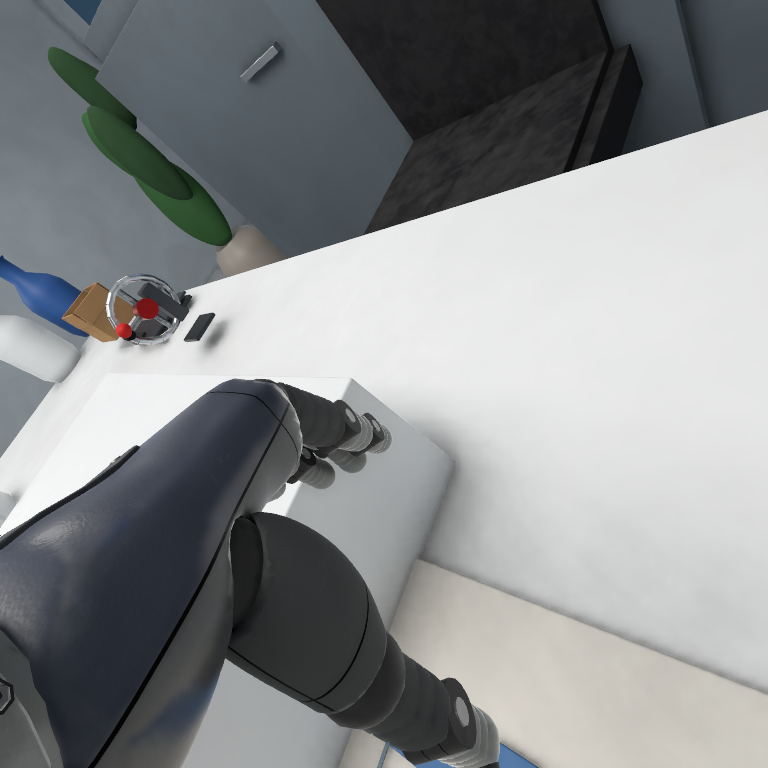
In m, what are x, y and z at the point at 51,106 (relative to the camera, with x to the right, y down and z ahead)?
(-2.266, -1.892, 3.229)

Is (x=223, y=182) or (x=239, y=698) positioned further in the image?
(x=223, y=182)

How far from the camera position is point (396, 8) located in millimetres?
1018

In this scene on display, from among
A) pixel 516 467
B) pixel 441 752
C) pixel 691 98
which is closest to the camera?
pixel 441 752

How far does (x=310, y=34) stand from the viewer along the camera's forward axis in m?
1.177

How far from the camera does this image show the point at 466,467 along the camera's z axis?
37.2 cm

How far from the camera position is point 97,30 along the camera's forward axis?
4.895ft

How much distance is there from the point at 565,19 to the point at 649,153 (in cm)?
70.0

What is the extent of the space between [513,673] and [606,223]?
360 millimetres

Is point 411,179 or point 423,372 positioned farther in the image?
point 411,179

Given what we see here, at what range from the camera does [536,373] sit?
0.377m

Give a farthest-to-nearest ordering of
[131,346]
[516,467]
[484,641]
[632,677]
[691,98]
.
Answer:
[131,346], [691,98], [516,467], [484,641], [632,677]

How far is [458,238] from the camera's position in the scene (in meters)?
0.551

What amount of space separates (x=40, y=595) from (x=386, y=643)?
0.244ft

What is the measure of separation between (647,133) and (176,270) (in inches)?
141.30

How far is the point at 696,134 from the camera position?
405 millimetres

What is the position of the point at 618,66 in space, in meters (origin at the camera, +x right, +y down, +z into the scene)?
(0.451, -0.610, 0.910)

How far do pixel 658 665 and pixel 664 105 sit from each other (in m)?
1.153

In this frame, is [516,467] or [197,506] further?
[516,467]

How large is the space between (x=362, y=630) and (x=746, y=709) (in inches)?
8.25

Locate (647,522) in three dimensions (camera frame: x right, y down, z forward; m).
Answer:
(0.151, 0.079, 0.272)

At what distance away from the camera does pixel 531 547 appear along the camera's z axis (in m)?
0.306

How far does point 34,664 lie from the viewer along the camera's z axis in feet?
0.192
